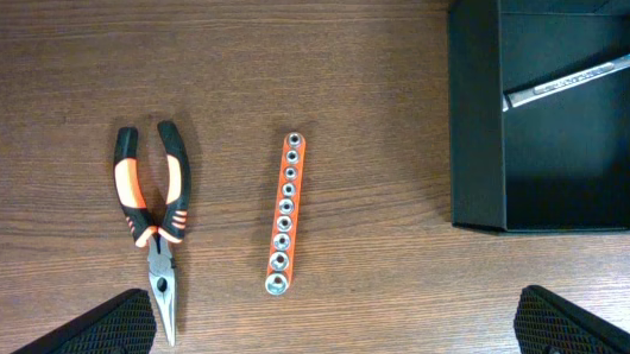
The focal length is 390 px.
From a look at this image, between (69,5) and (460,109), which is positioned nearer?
(460,109)

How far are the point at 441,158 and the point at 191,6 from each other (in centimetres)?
23.8

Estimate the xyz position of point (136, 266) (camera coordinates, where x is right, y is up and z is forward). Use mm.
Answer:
(-137, -69, 304)

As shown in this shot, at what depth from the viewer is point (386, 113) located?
0.309 metres

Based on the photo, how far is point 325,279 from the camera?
301 millimetres

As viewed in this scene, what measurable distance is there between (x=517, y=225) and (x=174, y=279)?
269 mm

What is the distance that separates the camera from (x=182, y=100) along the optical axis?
0.313 m

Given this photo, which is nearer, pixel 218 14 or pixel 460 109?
pixel 460 109

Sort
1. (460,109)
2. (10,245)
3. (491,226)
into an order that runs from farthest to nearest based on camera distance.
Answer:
(10,245) > (460,109) > (491,226)

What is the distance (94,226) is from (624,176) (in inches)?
16.80

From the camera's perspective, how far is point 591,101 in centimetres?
30.5

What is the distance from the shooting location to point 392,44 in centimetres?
31.3

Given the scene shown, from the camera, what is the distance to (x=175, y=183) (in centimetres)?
29.0

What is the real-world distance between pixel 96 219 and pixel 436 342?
0.281 m

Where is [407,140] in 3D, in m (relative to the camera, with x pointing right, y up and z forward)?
(0.075, 0.029, 0.307)

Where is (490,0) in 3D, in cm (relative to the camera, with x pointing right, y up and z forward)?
(11.3, 11.4, 24.0)

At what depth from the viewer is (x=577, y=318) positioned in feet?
0.234

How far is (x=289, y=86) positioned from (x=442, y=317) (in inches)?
8.66

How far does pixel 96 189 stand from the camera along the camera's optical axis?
30.9 centimetres

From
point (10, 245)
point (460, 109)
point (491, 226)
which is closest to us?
point (491, 226)

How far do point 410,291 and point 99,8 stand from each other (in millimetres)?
338

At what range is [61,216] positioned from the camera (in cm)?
30.8
